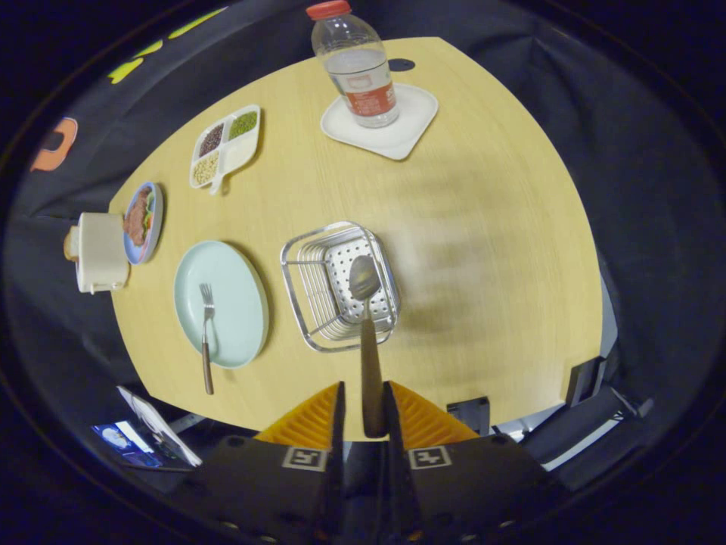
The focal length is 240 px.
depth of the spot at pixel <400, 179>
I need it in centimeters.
26.1 cm
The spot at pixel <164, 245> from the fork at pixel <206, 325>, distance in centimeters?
22.4 cm
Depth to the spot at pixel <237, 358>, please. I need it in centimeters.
31.0 cm
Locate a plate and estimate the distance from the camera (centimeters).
<236, 295>, 31.1 cm
